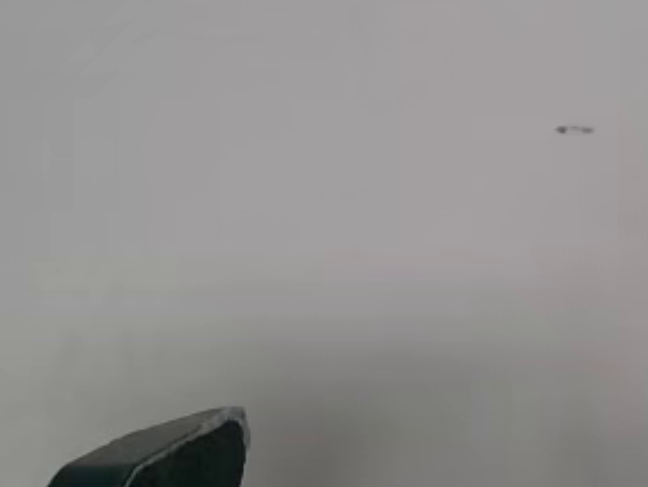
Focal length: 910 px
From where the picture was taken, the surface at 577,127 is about 23 cm away.
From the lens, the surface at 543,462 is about 16 cm away.
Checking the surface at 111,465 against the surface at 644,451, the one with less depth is the surface at 111,465.
